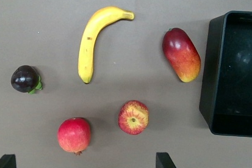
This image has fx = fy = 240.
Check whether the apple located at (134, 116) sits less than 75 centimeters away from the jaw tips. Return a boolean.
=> True
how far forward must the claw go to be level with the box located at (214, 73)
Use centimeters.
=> ~30.5 centimeters.
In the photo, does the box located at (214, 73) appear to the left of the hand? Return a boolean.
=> False
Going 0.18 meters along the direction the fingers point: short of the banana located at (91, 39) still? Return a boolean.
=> True
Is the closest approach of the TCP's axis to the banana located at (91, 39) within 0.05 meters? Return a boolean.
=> False
